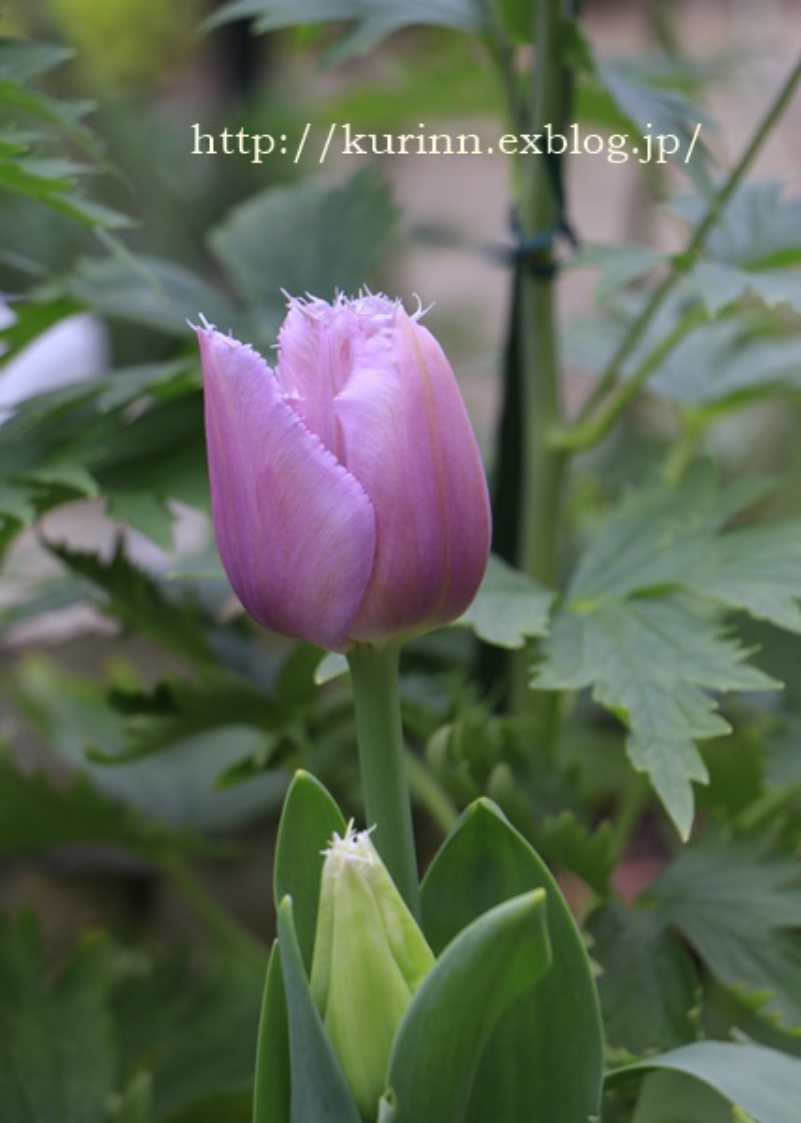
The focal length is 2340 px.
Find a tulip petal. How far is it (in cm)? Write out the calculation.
Pixel: (414, 481)
Edge pixels: (395, 306), (429, 627)
Size in pixels = √((429 - 395)² + (627 - 306)²) = 323 px
Real size ≈ 5.7 cm
Distance = focal length · real size / size in pixels = 2340 · 5.7 / 323 = 41.3 cm
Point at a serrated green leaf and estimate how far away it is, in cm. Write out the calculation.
Pixel: (672, 627)
Edge pixels: (635, 766), (710, 474)
Size in pixels = √((710 - 635)² + (766 - 474)²) = 301 px
Real size ≈ 7.3 cm
Distance = focal length · real size / size in pixels = 2340 · 7.3 / 301 = 56.8 cm
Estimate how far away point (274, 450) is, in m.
0.41
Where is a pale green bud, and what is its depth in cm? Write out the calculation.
Pixel: (364, 962)
Edge pixels: (360, 831), (371, 1120)
Size in pixels = √((371 - 360)² + (1120 - 831)²) = 289 px
Real size ≈ 5.1 cm
Distance = focal length · real size / size in pixels = 2340 · 5.1 / 289 = 41.3 cm
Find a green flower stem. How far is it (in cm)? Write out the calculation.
Pixel: (384, 762)
Edge pixels: (369, 644), (418, 918)
Size in pixels = √((418 - 369)² + (918 - 644)²) = 278 px
Real size ≈ 5.2 cm
Distance = focal length · real size / size in pixels = 2340 · 5.2 / 278 = 43.8 cm
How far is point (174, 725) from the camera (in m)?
0.62
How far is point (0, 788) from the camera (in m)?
0.69
